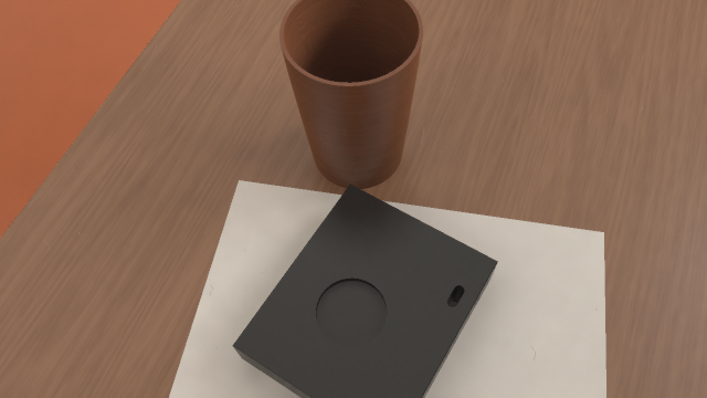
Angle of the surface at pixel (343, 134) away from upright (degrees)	4
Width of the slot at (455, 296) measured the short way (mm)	6
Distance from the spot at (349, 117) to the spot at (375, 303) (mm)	110
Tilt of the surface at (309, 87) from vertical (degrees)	3
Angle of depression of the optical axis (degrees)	60
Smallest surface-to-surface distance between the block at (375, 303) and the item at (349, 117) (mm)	10
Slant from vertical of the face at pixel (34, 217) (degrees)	90
